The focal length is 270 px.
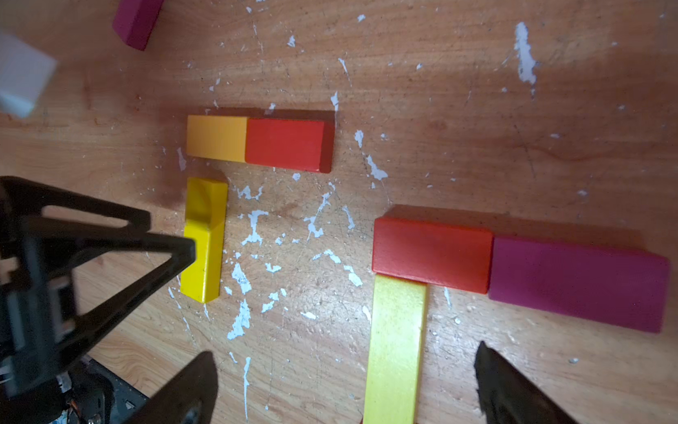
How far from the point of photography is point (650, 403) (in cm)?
11.5

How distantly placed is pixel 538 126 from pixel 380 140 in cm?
7.9

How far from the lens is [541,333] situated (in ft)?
0.433

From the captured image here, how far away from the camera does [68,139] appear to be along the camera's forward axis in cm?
33.4

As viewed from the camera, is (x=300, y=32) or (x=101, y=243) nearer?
(x=101, y=243)

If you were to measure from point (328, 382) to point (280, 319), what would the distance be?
5.3 centimetres

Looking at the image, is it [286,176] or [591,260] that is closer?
[591,260]

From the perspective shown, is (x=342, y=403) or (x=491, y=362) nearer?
(x=491, y=362)

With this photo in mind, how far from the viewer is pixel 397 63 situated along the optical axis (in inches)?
6.13

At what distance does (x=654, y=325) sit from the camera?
103mm

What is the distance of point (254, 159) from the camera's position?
0.188 m

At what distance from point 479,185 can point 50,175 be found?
1.612ft

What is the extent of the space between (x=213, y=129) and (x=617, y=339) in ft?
0.841

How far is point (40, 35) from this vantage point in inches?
13.81

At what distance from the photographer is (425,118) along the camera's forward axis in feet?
0.494

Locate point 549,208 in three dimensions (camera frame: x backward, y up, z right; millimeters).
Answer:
(-128, 2, 100)

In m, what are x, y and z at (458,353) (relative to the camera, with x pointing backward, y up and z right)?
(-0.150, -0.073, 0.066)

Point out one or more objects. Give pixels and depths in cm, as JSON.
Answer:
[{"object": "purple block", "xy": [577, 283], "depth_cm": 11.3}, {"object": "long yellow block", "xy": [395, 360], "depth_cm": 15.2}, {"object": "magenta block", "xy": [139, 7], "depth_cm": 23.4}, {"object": "red block", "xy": [431, 253], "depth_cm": 13.9}]
